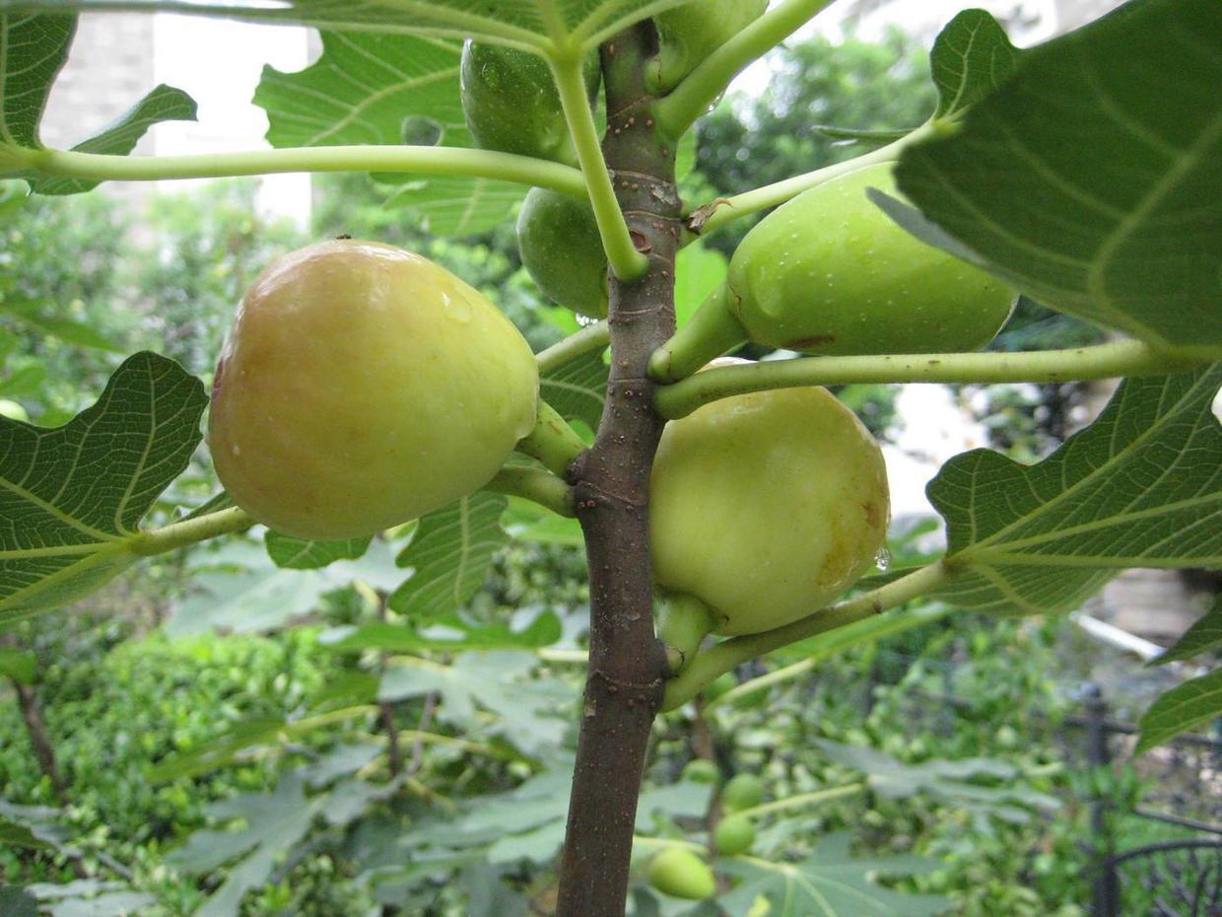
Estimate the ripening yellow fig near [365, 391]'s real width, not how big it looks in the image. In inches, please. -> 1.8 in.
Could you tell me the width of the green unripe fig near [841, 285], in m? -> 0.028 m.
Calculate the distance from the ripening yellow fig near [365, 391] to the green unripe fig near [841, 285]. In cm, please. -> 7.7 cm.
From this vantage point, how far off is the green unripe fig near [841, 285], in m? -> 0.223 m.
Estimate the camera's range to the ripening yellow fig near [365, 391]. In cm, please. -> 21.0 cm.
